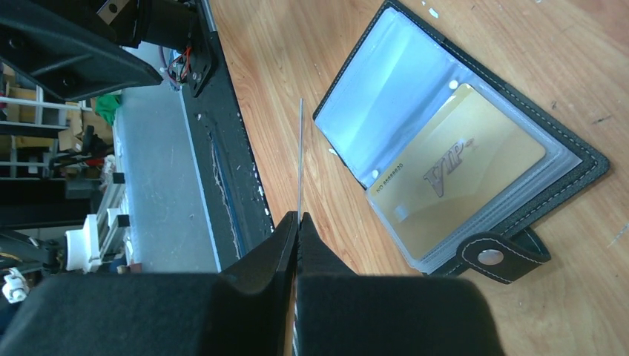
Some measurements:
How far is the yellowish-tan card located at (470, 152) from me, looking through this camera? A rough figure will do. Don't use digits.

Six inches

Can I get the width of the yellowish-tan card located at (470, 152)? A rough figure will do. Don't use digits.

Two inches

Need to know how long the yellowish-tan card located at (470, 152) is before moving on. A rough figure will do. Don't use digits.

Three inches

